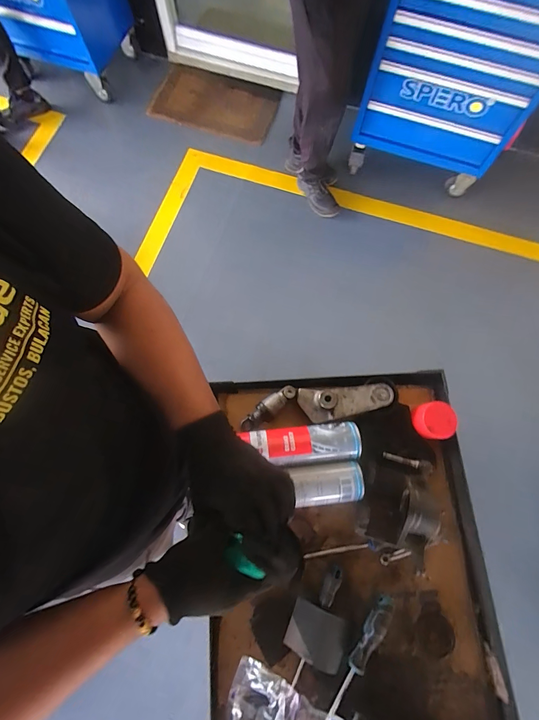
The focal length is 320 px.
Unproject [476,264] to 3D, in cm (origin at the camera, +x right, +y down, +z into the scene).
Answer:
(110.9, -51.3, 173.7)

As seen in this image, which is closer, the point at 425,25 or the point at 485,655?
the point at 485,655

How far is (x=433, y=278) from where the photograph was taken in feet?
5.842

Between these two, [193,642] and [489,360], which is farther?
[489,360]

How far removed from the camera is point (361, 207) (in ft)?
5.772

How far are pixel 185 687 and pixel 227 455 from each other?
135.1 centimetres

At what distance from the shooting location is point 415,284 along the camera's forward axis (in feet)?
5.947

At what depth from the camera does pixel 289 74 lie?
188.9 centimetres

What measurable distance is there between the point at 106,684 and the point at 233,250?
2.100 m

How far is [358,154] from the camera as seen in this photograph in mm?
1727

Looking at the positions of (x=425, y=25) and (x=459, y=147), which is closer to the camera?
(x=425, y=25)

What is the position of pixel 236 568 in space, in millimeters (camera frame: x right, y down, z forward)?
(-34, 213, 331)

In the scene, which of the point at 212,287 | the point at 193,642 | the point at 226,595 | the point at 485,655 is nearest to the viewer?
the point at 226,595

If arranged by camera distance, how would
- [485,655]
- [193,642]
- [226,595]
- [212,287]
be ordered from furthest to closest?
[212,287], [193,642], [485,655], [226,595]

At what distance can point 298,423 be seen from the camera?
602 millimetres

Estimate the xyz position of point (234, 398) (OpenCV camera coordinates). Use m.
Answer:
(-0.069, 0.075, 0.630)

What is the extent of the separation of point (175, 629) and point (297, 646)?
3.322ft

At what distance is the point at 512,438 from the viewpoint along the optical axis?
1.651 meters

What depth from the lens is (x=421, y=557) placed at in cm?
50.7

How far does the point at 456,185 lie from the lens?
66.70 inches

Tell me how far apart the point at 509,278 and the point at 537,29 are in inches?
39.54

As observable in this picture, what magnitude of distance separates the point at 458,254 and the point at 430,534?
5.494 feet

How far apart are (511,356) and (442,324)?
38.1 cm
